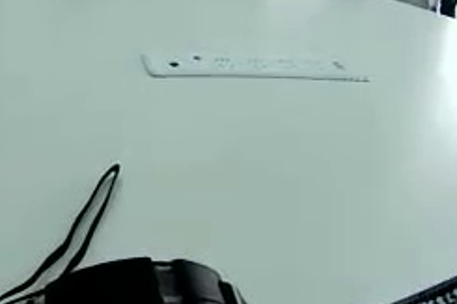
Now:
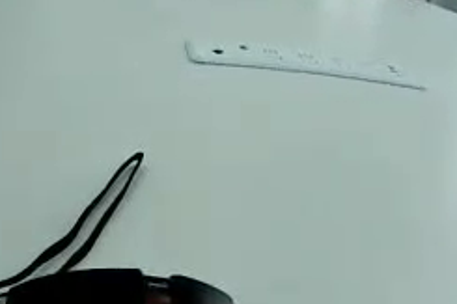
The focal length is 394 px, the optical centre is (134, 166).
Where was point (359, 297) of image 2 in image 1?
[325, 271]
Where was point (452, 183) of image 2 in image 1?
[401, 165]
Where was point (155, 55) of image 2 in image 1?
[117, 70]
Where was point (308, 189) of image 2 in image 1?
[269, 182]
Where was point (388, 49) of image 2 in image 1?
[334, 45]
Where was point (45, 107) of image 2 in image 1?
[22, 128]
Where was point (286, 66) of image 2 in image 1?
[238, 71]
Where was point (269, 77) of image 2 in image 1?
[224, 83]
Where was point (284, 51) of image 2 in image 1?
[235, 57]
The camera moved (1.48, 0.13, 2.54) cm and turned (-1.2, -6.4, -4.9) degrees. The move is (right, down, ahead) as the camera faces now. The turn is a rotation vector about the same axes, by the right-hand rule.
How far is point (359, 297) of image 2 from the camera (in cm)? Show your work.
Match in image 1: (325, 271)
Lens distortion: too large to triangulate
Depth: about 17.3 cm
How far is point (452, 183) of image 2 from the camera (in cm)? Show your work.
Match in image 1: (401, 165)
Lens distortion: too large to triangulate
Depth: about 24.3 cm
